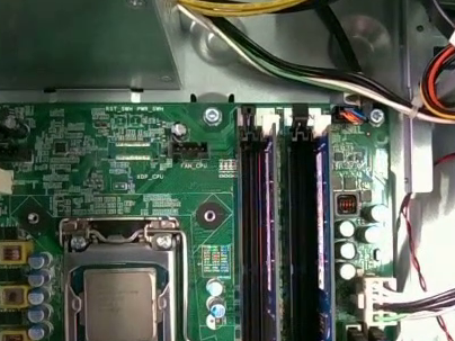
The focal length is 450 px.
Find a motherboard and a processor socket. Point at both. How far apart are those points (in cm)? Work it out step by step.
Motherboard: pixel (118, 149), depth ~ 19.3 cm
Processor socket: pixel (123, 313), depth ~ 18.6 cm
Gap across the image ~ 7.0 cm
Depth gap = 19.3 - 18.6 = 0.7 cm
Straight-line distance = sqrt(gap across the image**2 + depth gap**2) = sqrt(7.0**2 + 0.7**2) = 7.0 cm
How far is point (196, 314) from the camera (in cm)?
19.3
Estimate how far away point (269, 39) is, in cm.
20.7
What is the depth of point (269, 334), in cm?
18.9
